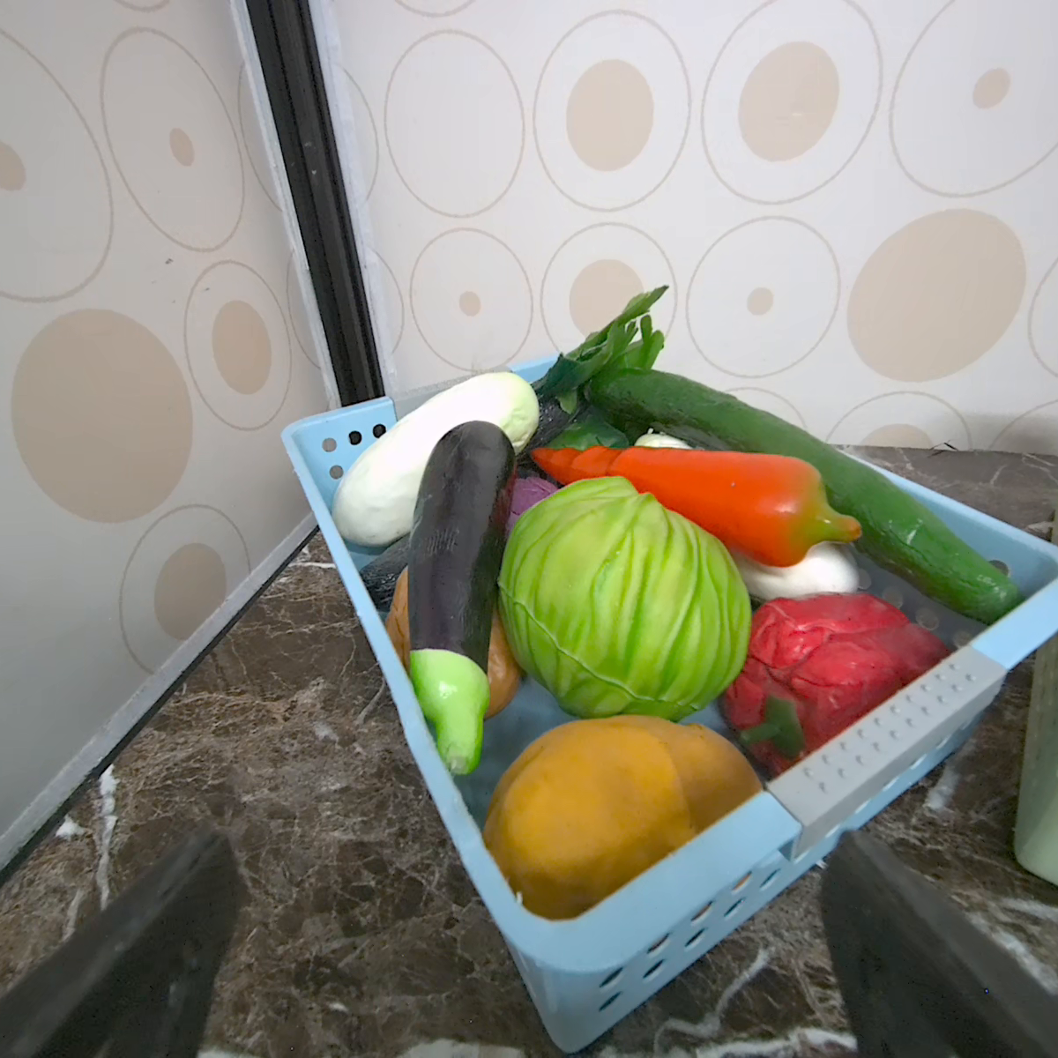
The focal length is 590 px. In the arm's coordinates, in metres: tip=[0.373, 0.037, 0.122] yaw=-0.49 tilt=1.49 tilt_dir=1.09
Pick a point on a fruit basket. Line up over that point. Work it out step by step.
Fruit basket: at (597, 960)
Where the gripper would land: (533, 980)
Error right in the image ≈ 0.012 m
Error up in the image ≈ 0.003 m
Image right, in the arm's axes = (cos(yaw), sin(yaw)) = (cos(-0.49), sin(-0.49)) = (0.882, -0.471)
Image up, in the arm's axes = (-sin(yaw), cos(yaw)) = (0.471, 0.882)
Move = error right × image right + error up × image up = 0.012 × (0.882, -0.471) + 0.003 × (0.471, 0.882) = (0.012, -0.003) m
Target = tip + move = (0.373, 0.037) + (0.012, -0.003) = (0.385, 0.034) m
Distance to move = √(0.012² + (-0.003)²) = 0.012 m
Lined up before the move (within 0.02 m)? 0.012 < 0.02, so yes
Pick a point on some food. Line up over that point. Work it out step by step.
Food: at (626, 611)
Where the gripper would land: (533, 980)
Error right in the image ≈ 0.031 m
Error up in the image ≈ 0.096 m
Image right, in the arm's axes = (cos(yaw), sin(yaw)) = (cos(-0.49), sin(-0.49)) = (0.882, -0.471)
Image up, in the arm's axes = (-sin(yaw), cos(yaw)) = (0.471, 0.882)
Move = error right × image right + error up × image up = 0.031 × (0.882, -0.471) + 0.096 × (0.471, 0.882) = (0.073, 0.070) m
Target = tip + move = (0.373, 0.037) + (0.073, 0.070) = (0.446, 0.107) m
Distance to move = √(0.073² + 0.070²) = 0.101 m
Lined up before the move (within 0.02 m)? 0.101 ≥ 0.02, so no
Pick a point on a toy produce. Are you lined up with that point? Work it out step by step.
Toy produce: at (838, 651)
Where the gripper would land: (533, 980)
Error right in the image ≈ 0.104 m
Error up in the image ≈ 0.095 m
Image right, in the arm's axes = (cos(yaw), sin(yaw)) = (cos(-0.49), sin(-0.49)) = (0.882, -0.471)
Image up, in the arm's axes = (-sin(yaw), cos(yaw)) = (0.471, 0.882)
Move = error right × image right + error up × image up = 0.104 × (0.882, -0.471) + 0.095 × (0.471, 0.882) = (0.136, 0.035) m
Target = tip + move = (0.373, 0.037) + (0.136, 0.035) = (0.509, 0.072) m
Distance to move = √(0.136² + 0.035²) = 0.140 m
Lined up (within 0.02 m)? 0.140 ≥ 0.02, so no
